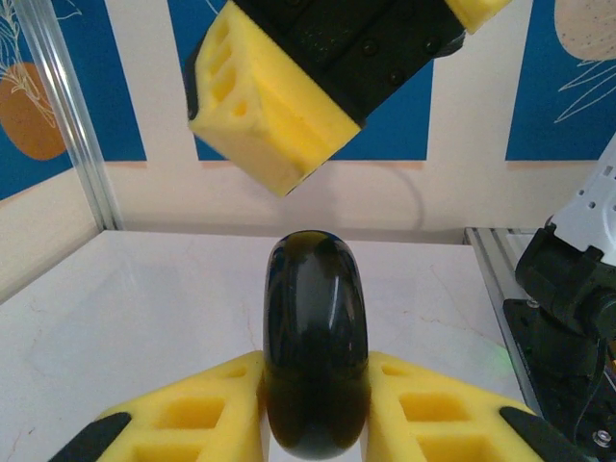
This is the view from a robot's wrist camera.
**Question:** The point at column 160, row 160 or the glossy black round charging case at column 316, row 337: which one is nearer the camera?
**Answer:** the glossy black round charging case at column 316, row 337

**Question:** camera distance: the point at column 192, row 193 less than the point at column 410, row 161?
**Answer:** no

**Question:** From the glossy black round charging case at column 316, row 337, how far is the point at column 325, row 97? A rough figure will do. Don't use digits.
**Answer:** nine centimetres

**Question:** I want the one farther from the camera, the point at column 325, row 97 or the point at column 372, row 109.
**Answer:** the point at column 372, row 109

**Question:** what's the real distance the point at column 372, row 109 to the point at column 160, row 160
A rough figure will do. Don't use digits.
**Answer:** sixty-eight centimetres

